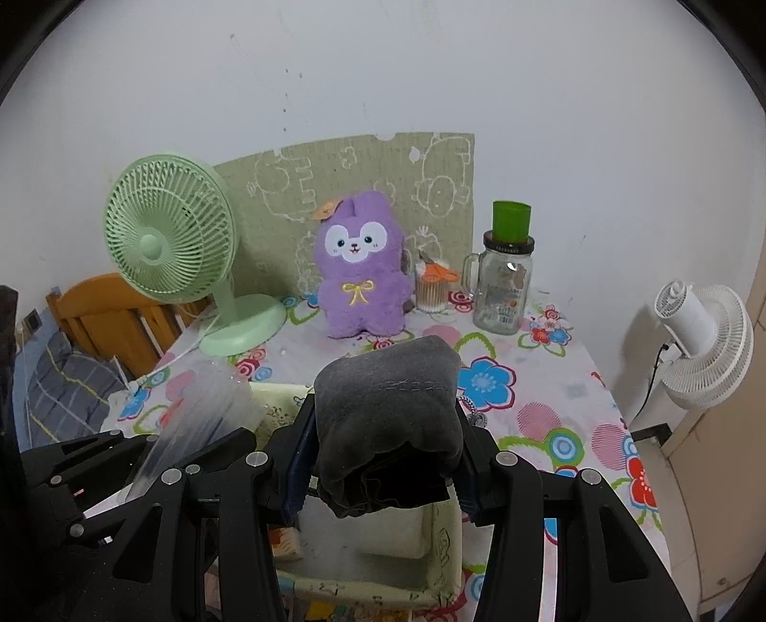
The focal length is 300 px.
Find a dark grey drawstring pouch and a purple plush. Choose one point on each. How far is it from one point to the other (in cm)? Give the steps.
Dark grey drawstring pouch: pixel (389, 433), depth: about 7.7 cm
Purple plush: pixel (365, 288), depth: about 40.3 cm
Offset across the image: about 8.6 cm
Depth offset = 40.3 - 7.7 = 32.6 cm
Straight-line distance = sqrt(offset across the image^2 + depth offset^2) = sqrt(8.6^2 + 32.6^2) = 33.7 cm
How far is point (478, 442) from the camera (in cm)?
8.2
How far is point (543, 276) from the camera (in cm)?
49.7
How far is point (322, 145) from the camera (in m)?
0.40
